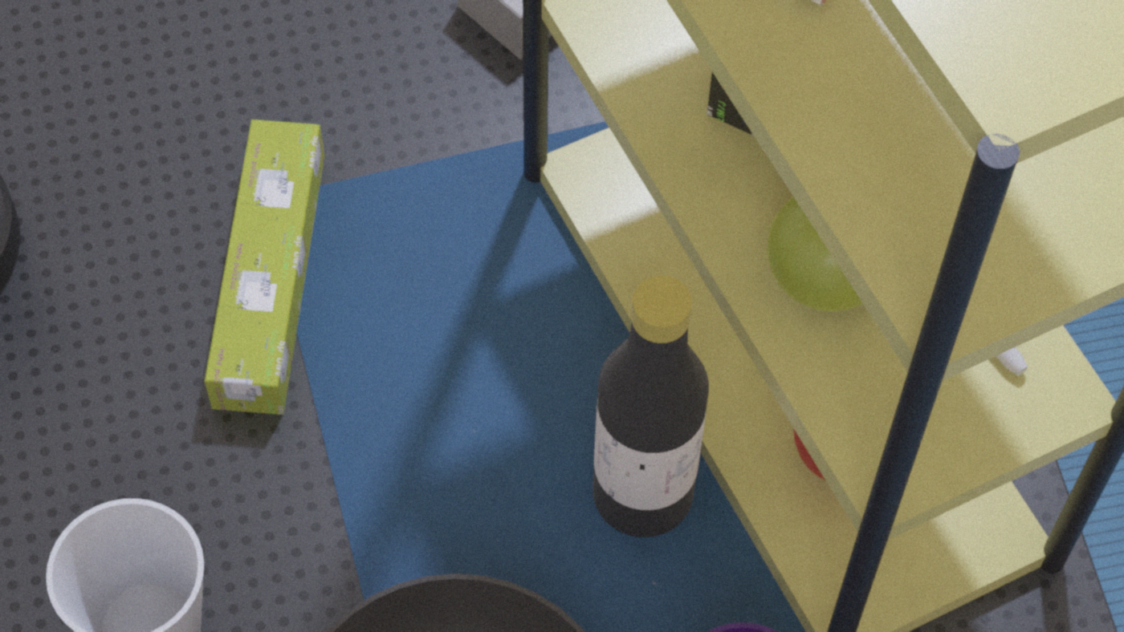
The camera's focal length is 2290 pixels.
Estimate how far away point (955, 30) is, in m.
0.85
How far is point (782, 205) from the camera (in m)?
1.23
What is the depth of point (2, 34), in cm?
151.4
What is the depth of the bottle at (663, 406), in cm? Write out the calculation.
True size ≈ 5.8 cm
Opposite edges: (598, 403), (706, 409)
Size in pixels = √((706 − 598)² + (409 − 403)²) = 108 px
Distance from the camera = focal length × true size / size in pixels = 2290 × 5.8 / 108 = 123.0 cm
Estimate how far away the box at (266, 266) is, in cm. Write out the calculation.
True size ≈ 4.9 cm
Opposite edges: (226, 260), (305, 273)
Size in pixels = √((305 − 226)² + (273 − 260)²) = 80 px
Distance from the camera = focal length × true size / size in pixels = 2290 × 4.9 / 80 = 140.3 cm
